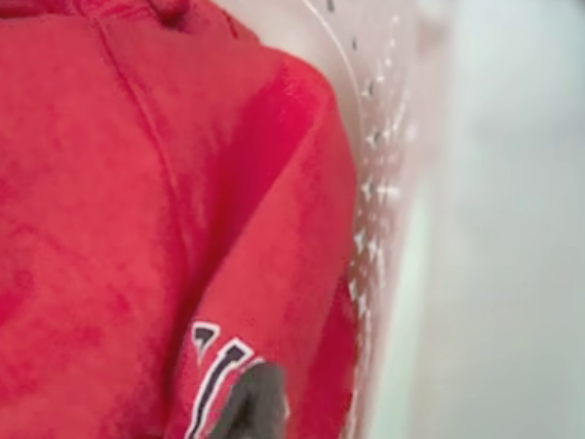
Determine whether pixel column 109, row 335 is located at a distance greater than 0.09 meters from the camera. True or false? True.
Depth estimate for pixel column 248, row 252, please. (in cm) Looks like 15 centimeters.
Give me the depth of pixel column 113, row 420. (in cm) Maybe 15 centimeters.
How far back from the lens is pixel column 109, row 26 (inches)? That's 6 inches.
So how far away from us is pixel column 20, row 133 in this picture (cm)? About 15 centimeters from the camera.
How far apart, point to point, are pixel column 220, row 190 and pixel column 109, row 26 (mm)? About 41 millimeters.
